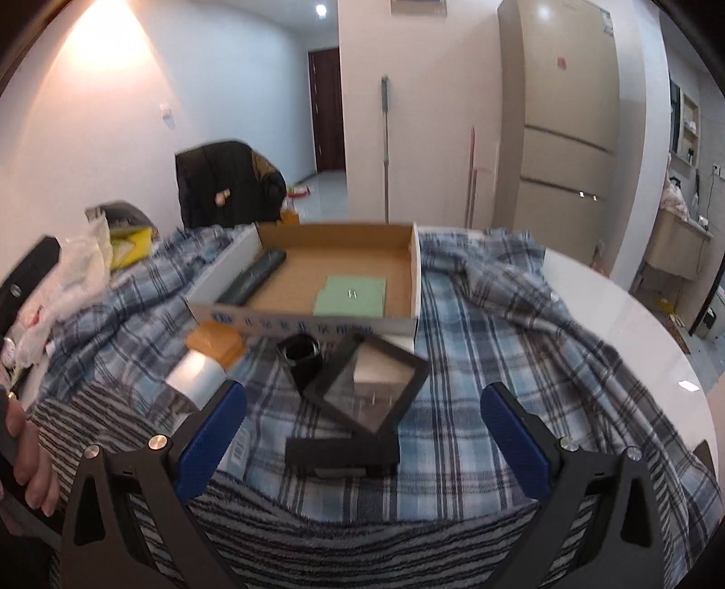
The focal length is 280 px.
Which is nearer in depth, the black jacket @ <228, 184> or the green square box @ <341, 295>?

green square box

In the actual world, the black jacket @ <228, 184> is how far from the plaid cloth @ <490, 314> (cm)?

149.6

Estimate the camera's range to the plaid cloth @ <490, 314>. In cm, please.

28.0

